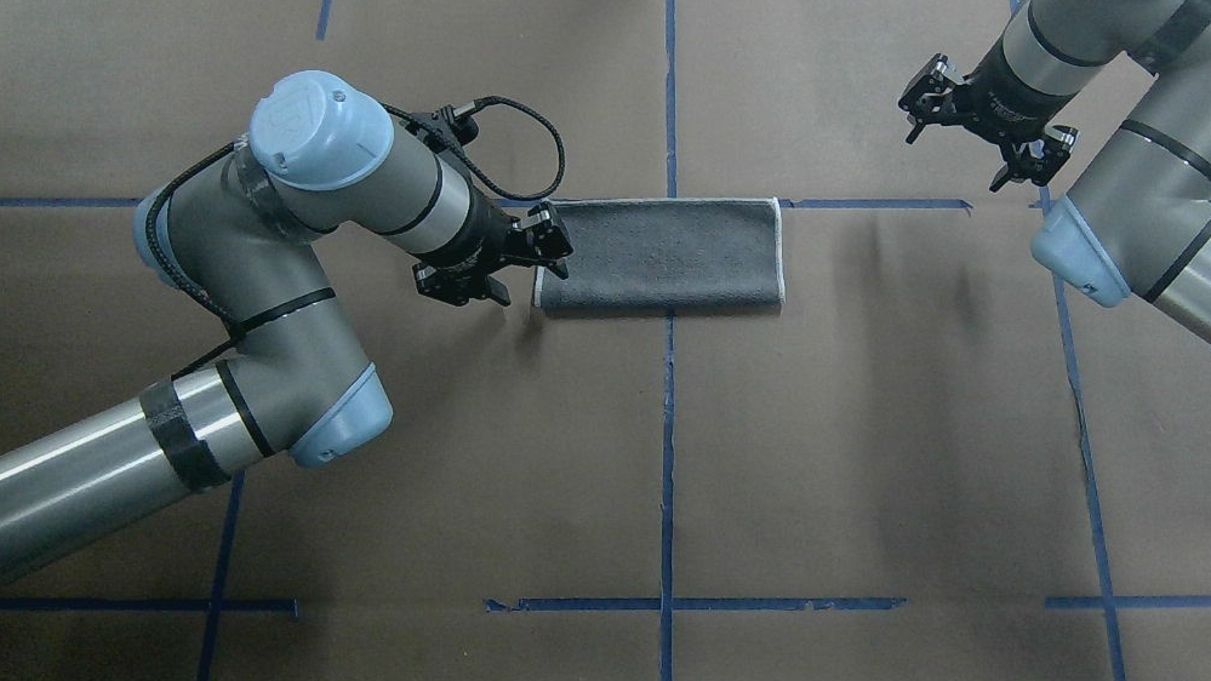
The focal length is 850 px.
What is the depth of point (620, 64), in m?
0.965
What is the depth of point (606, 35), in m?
0.977
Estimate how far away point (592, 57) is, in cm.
96.6
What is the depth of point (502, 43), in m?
0.971
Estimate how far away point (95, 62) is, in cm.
94.8
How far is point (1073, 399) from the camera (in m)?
0.825
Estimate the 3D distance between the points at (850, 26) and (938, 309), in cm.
35.5
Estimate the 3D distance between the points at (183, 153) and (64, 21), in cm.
24.8
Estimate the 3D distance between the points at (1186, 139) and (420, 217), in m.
0.520
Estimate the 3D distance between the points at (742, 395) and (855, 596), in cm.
20.8
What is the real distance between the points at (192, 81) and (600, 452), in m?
0.624
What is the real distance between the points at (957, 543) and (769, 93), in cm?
50.9
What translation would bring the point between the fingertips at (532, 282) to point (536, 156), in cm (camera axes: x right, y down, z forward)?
-1.2, -13.9, 8.5
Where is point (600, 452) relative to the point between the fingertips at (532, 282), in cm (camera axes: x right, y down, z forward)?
7.0, 16.2, -2.9
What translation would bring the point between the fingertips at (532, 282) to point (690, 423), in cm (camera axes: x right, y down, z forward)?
15.5, 13.6, -1.7
